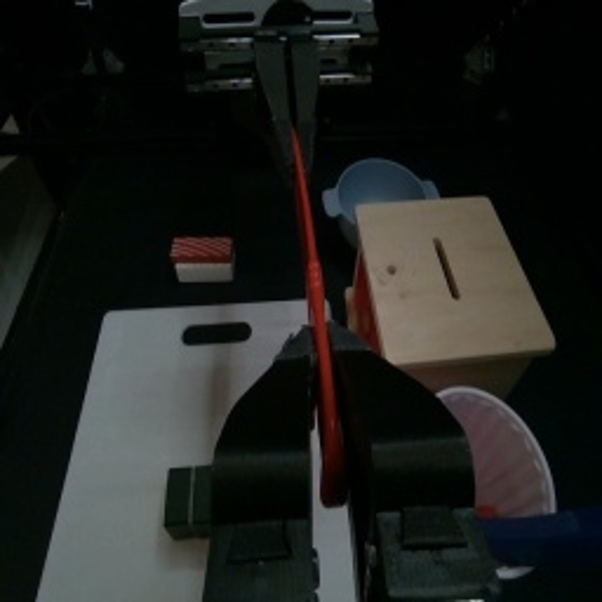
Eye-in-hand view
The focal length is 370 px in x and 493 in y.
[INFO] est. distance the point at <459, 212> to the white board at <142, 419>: 34.5 centimeters.
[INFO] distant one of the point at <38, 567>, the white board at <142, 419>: The white board at <142, 419>.
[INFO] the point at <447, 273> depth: 30.6 centimeters.
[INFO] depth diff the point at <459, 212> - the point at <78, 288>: -11.4 centimeters.
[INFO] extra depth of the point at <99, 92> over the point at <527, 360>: 35.2 centimeters.
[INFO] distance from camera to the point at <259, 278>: 46.6 centimeters.
